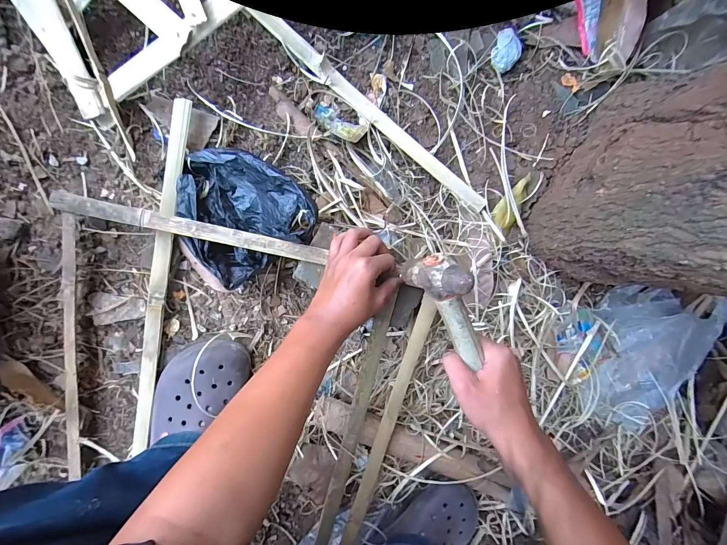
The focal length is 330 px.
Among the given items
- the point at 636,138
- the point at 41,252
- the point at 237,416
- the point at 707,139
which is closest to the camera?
the point at 237,416

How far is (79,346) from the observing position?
456mm

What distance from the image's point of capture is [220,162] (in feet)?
1.45

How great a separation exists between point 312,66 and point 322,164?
140mm

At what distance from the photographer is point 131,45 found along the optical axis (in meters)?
0.46

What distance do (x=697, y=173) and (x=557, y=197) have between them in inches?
6.93

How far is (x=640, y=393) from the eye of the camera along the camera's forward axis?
0.59 meters

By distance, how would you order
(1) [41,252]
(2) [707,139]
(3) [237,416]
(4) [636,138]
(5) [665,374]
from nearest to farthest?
(3) [237,416]
(2) [707,139]
(4) [636,138]
(1) [41,252]
(5) [665,374]

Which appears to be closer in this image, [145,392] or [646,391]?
[145,392]

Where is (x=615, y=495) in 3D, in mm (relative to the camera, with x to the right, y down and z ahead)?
(458, 404, 603)

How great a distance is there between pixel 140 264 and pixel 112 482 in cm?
27.3

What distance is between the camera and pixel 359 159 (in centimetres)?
50.0

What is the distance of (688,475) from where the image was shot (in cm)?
60.2

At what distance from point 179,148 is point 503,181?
0.47 meters

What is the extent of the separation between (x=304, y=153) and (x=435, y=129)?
0.20 metres

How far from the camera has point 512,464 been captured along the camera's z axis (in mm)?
304

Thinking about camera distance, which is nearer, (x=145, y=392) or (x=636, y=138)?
(x=636, y=138)

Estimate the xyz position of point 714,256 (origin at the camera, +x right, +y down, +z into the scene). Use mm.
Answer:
(309, -14, 292)

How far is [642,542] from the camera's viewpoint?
0.60 meters

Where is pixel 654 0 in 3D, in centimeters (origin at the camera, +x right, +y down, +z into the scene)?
(44.6, -41.7, 50.9)

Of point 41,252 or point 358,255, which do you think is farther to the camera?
point 41,252

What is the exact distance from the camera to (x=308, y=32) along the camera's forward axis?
48.9 centimetres

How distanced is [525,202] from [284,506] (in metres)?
0.62
